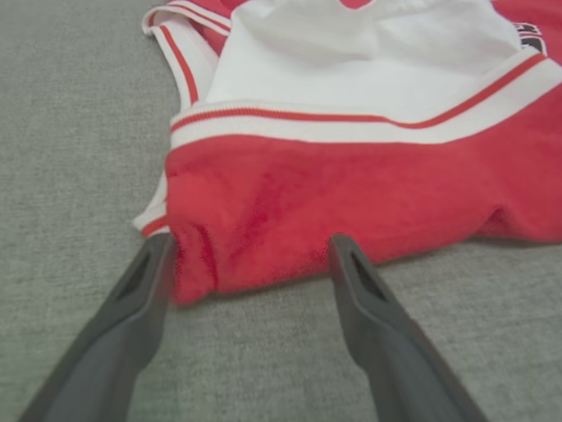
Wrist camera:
- Which sits further from the lens, pixel (445, 51) or pixel (103, 318)?
= pixel (445, 51)
- Which sits further from the lens, pixel (464, 21) or pixel (256, 295)?
= pixel (464, 21)
- Which sits further from the lens, pixel (513, 366) or pixel (325, 10)?
= pixel (325, 10)
- distance from camera to pixel (332, 365) (centimetres)? Leave out the unit.
= 10.6
- dist pixel (445, 51) to pixel (103, 318) (centimetres)? Leave out the unit.
= 16.9
- Distance of pixel (464, 21) relative to pixel (256, 295) (centimetres)? Leave out the unit.
= 14.7
